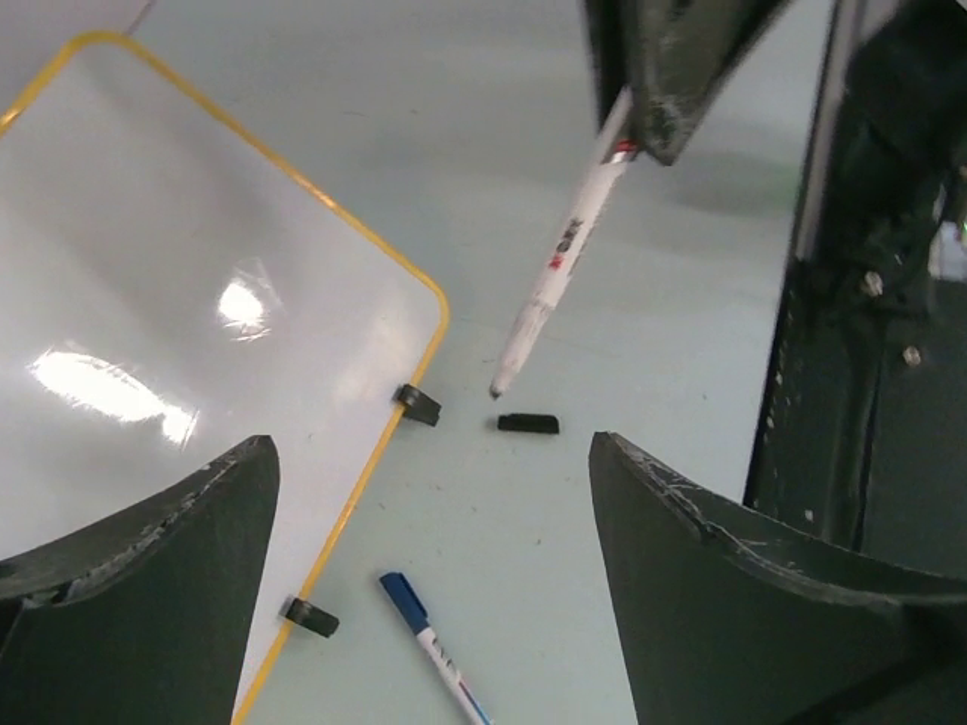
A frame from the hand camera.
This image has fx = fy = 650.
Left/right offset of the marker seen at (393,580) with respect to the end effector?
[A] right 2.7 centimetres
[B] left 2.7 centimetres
[B] left 2.7 centimetres
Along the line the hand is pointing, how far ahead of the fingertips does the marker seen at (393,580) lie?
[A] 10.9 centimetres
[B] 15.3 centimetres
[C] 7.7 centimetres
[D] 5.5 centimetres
[C] 7.7 centimetres
